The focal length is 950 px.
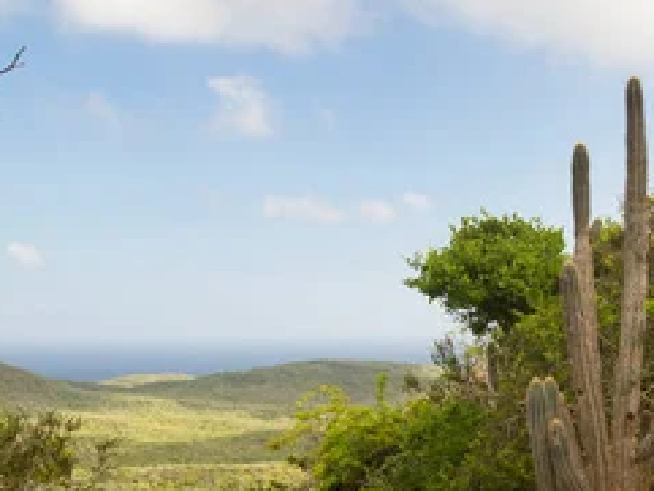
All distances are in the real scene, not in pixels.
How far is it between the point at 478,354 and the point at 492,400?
7.47 ft

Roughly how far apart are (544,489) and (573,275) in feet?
6.00

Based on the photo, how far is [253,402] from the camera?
67564mm

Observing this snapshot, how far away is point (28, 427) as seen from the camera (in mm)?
10337

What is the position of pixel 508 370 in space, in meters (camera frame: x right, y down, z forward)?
(2.20, 1.52, 11.29)

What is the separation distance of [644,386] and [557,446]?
241 centimetres

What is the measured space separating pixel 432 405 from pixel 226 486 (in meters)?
14.6

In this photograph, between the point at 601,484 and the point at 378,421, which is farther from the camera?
the point at 378,421

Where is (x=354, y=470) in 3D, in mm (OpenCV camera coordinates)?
(385, 3220, 13444)

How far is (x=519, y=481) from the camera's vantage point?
996 cm

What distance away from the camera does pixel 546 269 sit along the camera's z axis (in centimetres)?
1671

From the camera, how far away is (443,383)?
43.0ft

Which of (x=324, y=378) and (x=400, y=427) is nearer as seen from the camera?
(x=400, y=427)

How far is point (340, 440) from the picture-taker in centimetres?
1344

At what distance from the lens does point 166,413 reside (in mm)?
58704

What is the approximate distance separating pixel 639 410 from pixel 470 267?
9.80m

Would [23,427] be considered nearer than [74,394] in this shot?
Yes

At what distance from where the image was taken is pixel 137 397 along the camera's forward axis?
66002mm

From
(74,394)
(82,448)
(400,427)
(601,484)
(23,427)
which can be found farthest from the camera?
(74,394)

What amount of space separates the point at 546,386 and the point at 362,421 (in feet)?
20.8

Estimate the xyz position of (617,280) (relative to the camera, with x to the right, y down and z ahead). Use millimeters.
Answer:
(3687, 433, 11675)

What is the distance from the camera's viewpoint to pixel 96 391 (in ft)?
212

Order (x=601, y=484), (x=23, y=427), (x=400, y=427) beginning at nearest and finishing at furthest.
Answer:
(x=601, y=484) → (x=23, y=427) → (x=400, y=427)
